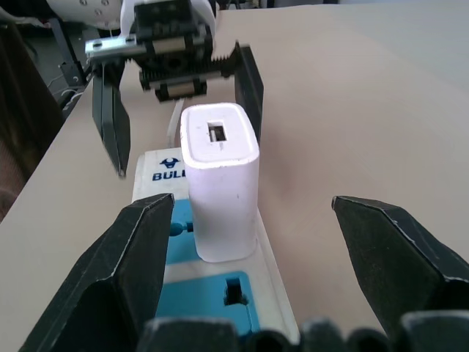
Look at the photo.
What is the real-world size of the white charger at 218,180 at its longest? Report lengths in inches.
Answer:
~2.3 in
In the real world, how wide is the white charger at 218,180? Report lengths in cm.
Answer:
~2.2 cm
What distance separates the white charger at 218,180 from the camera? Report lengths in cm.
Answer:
~8.8 cm
